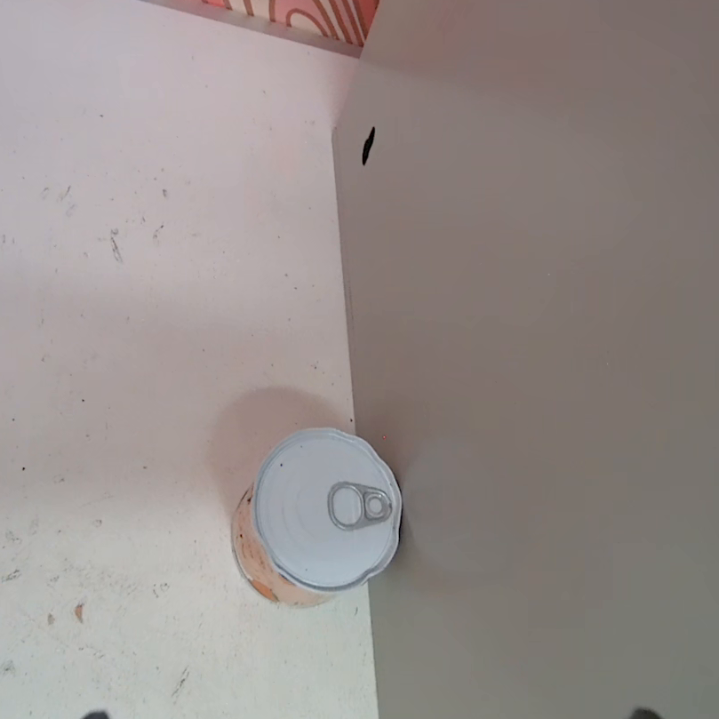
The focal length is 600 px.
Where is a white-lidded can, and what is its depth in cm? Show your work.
Position in the image: (318, 508)
Edges: (266, 459), (364, 581)
Size in pixels = √((364 − 266)² + (581 − 459)²) = 156 px
Actual size ≈ 7.1 cm
Distance = focal length × actual size / size in pixels = 600 × 7.1 / 156 = 27.3 cm
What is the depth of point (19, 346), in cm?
32.4
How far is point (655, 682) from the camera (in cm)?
15.9
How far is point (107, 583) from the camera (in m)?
0.296
